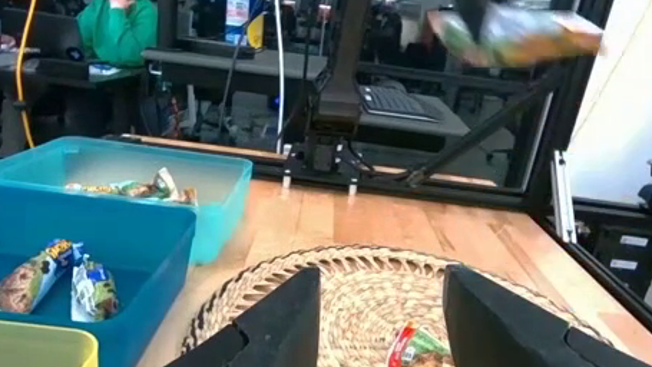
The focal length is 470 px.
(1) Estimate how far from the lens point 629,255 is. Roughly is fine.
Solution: About 31 in.
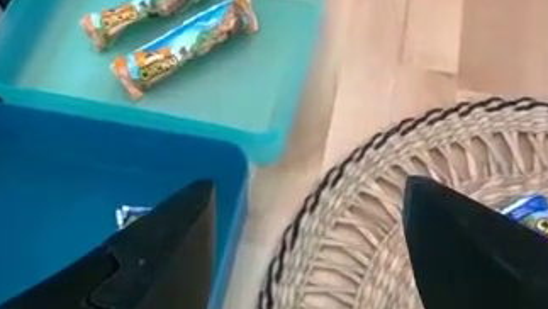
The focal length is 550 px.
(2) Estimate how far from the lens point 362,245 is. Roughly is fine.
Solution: About 16 in.
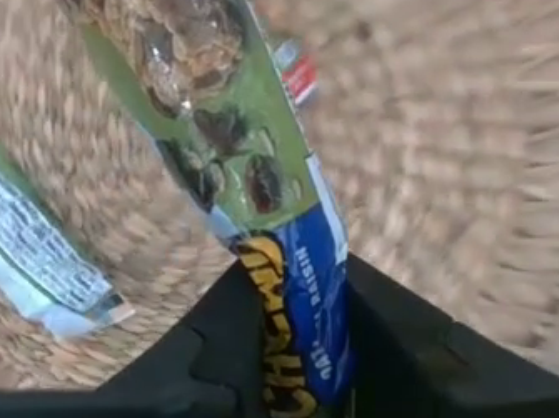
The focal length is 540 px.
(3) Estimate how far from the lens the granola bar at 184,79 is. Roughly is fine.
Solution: About 3 in.
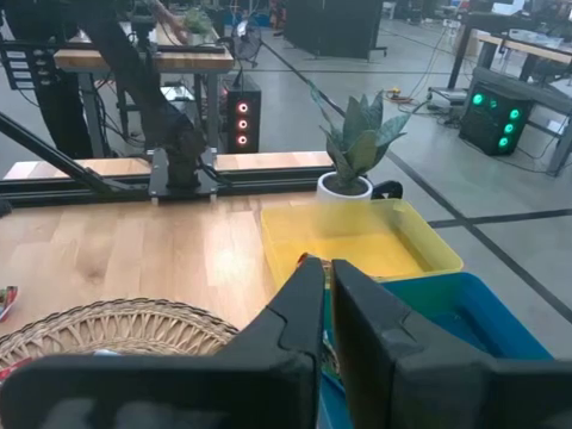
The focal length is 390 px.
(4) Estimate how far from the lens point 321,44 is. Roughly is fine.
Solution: About 217 in.
